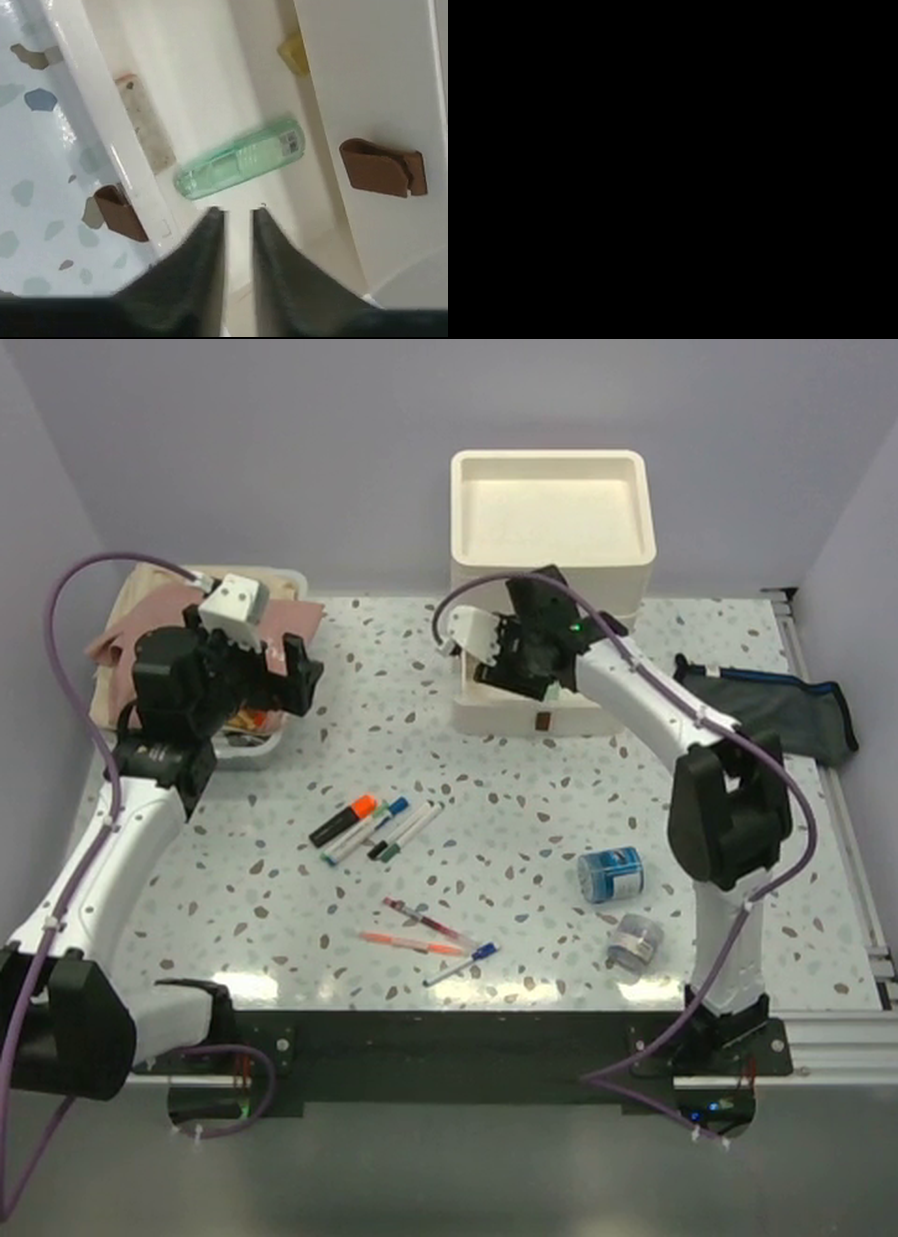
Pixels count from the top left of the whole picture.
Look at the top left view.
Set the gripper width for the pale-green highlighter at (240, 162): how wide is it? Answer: 28 mm
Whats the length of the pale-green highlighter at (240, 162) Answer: 87 mm
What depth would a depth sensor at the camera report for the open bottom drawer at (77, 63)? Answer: 181 mm
